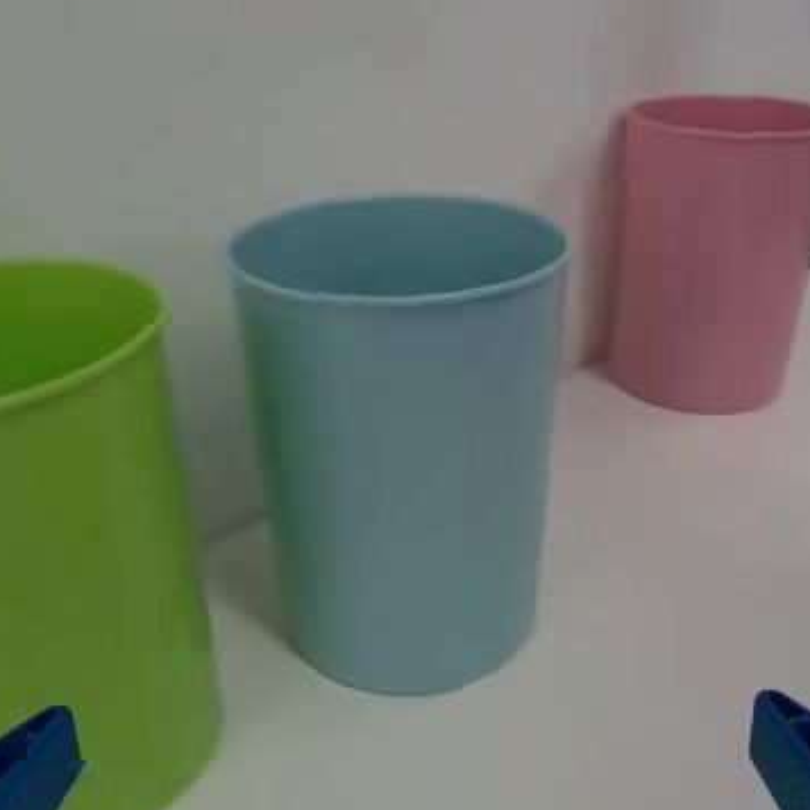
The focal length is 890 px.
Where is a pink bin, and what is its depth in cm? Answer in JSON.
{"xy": [720, 239], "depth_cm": 66.2}
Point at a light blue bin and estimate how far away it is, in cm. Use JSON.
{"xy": [402, 395], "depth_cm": 37.8}
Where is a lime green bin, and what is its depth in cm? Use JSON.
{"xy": [35, 507], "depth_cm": 31.0}
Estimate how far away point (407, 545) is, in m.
0.42
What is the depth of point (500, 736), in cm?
45.1
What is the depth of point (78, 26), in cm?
42.9
